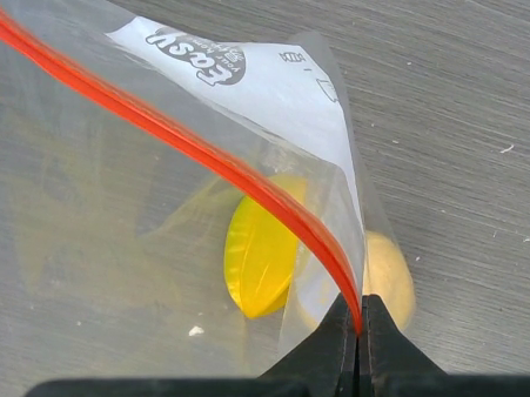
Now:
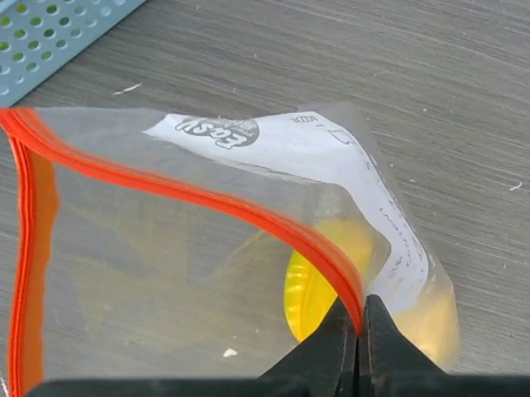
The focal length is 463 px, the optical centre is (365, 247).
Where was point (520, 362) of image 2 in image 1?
[509, 337]
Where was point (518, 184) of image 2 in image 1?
[510, 147]
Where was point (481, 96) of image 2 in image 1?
[470, 49]
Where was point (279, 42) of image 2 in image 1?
out of view
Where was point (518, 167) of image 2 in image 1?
[510, 127]
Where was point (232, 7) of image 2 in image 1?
out of view
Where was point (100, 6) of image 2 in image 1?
out of view
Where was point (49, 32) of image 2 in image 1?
out of view
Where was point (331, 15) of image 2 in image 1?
out of view
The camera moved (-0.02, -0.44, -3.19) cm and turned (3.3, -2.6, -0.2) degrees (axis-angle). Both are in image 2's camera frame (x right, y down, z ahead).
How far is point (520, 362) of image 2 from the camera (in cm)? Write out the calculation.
Match in image 1: (509, 337)
Lens distortion: small
With the camera's turn undone = (509, 337) rotated by (-3.3, 2.6, 0.2) degrees = (534, 367)
Parallax in x = 534 - 520 = 14 px
Pixels from centre = 534 - 365 = 169 px
Depth = (focal length * move right - pixels from centre * move ahead) / parallax = (463 * (-0.02) - 169 * (-3.19)) / 14 = (-9.26 - (-539.11)) / 14 = 529.85 / 14 = 37.8 cm
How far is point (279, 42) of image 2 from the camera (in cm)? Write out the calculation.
Match in image 1: out of view, so can't triangulate
Depth ~ 40.3 cm
